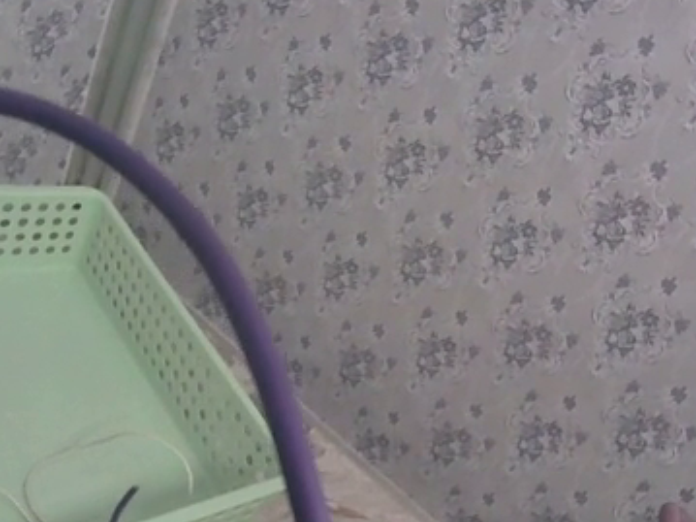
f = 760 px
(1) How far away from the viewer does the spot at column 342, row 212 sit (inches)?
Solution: Approximately 27.6 inches.
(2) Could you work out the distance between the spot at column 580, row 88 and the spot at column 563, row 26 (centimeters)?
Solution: Around 4.6 centimeters.
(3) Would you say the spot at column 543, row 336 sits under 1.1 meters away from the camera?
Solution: yes
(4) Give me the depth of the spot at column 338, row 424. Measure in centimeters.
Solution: The depth is 75.9 centimeters.
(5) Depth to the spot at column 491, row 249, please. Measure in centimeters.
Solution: Somewhere near 63.3 centimeters.
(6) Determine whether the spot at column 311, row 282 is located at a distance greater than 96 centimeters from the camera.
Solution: no
